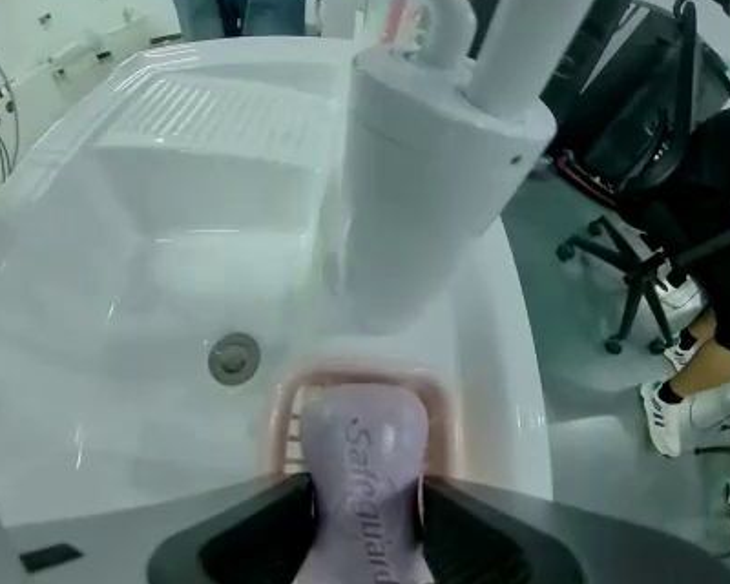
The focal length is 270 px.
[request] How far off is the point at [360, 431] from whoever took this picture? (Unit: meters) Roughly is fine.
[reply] That's 0.08 meters.
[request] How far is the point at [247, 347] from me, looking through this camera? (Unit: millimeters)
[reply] 291 millimeters, roughly.
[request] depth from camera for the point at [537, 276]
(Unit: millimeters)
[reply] Somewhere near 892 millimeters.
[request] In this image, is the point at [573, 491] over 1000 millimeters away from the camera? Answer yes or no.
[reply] no
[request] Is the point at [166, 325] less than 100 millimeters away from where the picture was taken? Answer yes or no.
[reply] no
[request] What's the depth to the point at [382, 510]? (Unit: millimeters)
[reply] I'd estimate 73 millimeters.
